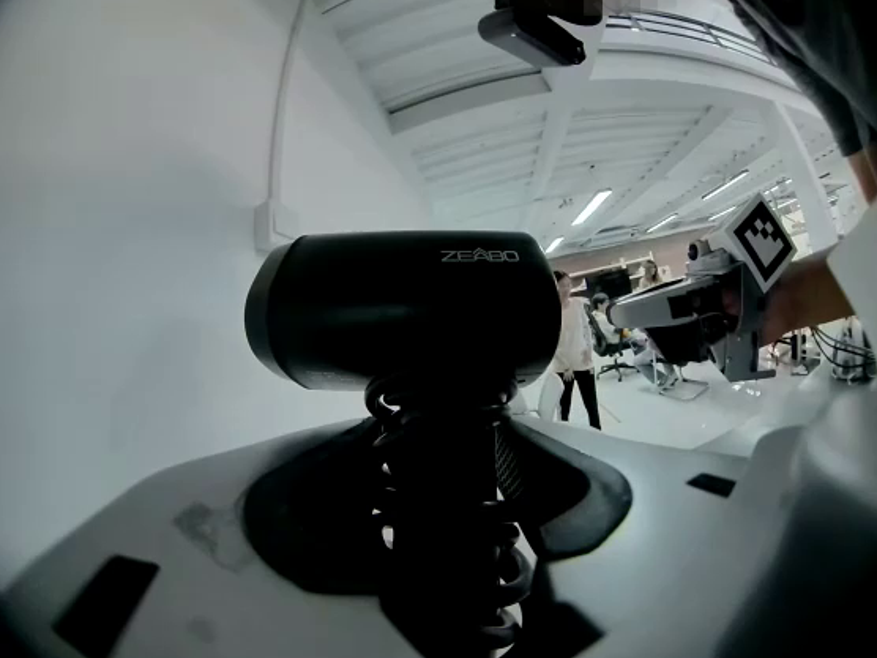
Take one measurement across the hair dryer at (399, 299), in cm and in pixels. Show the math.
Physical size ≈ 6.3 cm
Endpoints: (397, 231), (402, 369)
Size in the image = sqrt((402 - 397)^2 + (369 - 231)^2) = 138 px
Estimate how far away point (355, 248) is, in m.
0.104
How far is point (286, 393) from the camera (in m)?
0.368
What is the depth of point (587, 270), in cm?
482.7
